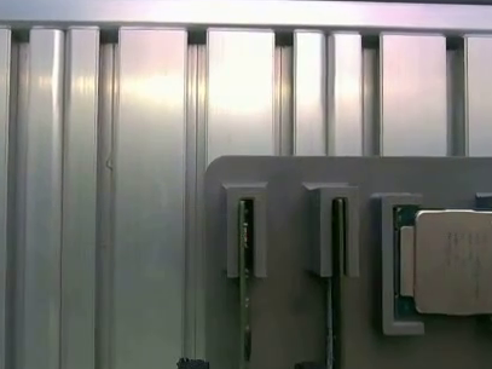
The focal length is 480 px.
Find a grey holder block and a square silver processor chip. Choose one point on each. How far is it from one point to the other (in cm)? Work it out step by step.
Grey holder block: at (324, 195), depth ≈ 18.6 cm
Square silver processor chip: at (459, 243), depth ≈ 19.5 cm
Offset across the image ≈ 6.1 cm
Depth offset = 19.5 − 18.6 = 0.9 cm
Straight-line distance = √(offset across the image² + depth offset²) = √(6.1² + 0.9²) = 6.2 cm
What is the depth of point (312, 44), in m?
0.218
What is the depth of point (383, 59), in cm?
21.8
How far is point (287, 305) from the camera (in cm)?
20.5
